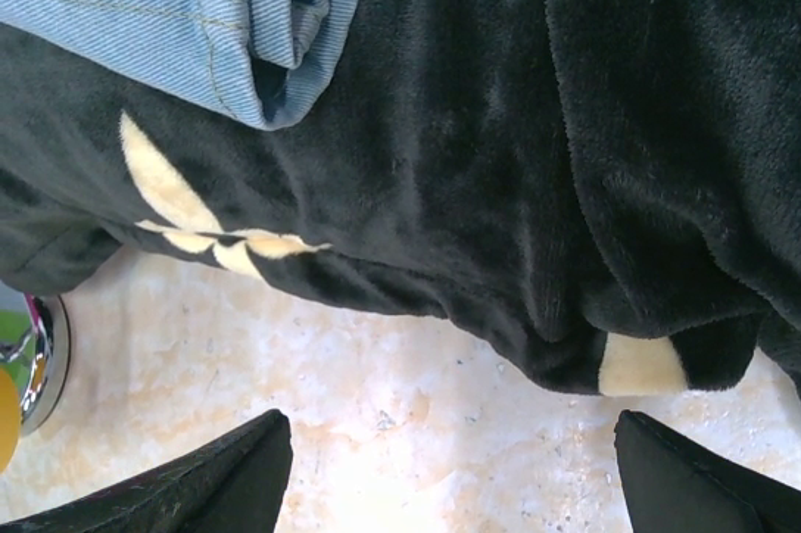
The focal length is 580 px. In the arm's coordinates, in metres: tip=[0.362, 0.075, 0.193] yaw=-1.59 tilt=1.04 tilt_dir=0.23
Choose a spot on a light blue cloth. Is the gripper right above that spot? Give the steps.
Light blue cloth: at (251, 52)
Going straight down, the gripper lands at: (585, 417)
Gap right in the image: about -0.054 m
Gap up in the image: about 0.101 m
Image right, in the arm's axes = (cos(yaw), sin(yaw)) = (cos(-1.59), sin(-1.59)) = (-0.019, -1.000)
Image up, in the arm's axes = (-sin(yaw), cos(yaw)) = (1.000, -0.019)
Move = gap right * image right + gap up * image up = -0.054 * (-0.019, -1.000) + 0.101 * (1.000, -0.019) = (0.102, 0.052) m
Target = tip + move = (0.362, 0.075) + (0.102, 0.052) = (0.464, 0.127) m
Distance to move = sqrt(0.102^2 + 0.052^2) = 0.114 m
Lined up (within 0.02 m)? 0.114 >= 0.02, so no
